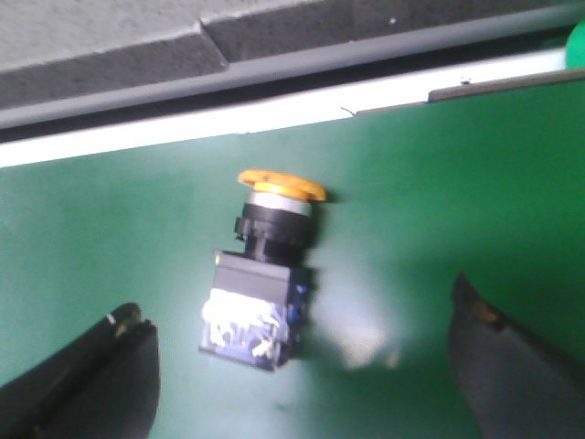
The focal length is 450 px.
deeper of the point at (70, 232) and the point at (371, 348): The point at (70, 232)
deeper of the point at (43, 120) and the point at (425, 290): The point at (43, 120)
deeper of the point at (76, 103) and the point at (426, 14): The point at (76, 103)
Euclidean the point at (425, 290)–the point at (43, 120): 10.0 inches
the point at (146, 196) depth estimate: 8.9 inches
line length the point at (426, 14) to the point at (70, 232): 8.2 inches
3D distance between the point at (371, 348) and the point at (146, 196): 5.1 inches
